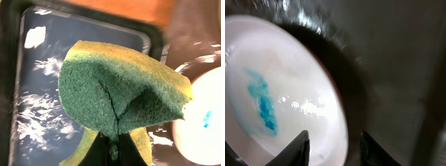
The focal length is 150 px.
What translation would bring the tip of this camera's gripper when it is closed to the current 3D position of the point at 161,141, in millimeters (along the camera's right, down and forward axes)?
(88, 68, 161)

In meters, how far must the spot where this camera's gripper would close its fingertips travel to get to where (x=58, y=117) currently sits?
0.149

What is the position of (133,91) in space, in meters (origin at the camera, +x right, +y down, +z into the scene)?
(0.011, 0.004, 0.074)

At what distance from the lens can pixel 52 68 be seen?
204 millimetres

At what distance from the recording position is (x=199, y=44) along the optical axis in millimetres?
226

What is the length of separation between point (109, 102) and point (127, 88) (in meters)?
0.012

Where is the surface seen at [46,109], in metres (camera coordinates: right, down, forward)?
(-0.092, 0.039, 0.217)

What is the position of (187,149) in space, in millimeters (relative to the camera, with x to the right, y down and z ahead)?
(139, 122, 265)

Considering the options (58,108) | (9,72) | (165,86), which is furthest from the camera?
(58,108)

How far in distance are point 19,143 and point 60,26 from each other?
0.180 metres

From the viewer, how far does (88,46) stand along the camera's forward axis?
0.282 feet

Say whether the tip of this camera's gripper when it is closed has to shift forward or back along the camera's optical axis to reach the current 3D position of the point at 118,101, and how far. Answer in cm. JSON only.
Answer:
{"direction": "back", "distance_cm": 1.9}

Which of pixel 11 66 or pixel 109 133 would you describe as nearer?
pixel 109 133

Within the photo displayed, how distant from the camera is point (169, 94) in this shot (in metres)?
0.071

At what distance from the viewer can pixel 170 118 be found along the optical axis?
2.84 inches

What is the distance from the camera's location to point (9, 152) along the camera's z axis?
225mm

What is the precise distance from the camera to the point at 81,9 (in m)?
0.192

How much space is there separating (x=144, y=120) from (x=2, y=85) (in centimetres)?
18.0

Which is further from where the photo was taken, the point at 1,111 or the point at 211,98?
the point at 211,98

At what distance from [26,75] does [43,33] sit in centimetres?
6.0

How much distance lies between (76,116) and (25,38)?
0.521 feet

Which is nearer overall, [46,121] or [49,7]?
[49,7]

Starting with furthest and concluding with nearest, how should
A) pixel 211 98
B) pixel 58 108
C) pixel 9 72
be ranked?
pixel 211 98, pixel 58 108, pixel 9 72

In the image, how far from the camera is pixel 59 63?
20.3cm

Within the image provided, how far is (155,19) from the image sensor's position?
0.682 ft

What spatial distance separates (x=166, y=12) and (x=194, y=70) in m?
0.101

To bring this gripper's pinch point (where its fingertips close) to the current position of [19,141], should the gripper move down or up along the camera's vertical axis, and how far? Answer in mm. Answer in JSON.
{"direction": "down", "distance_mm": 53}
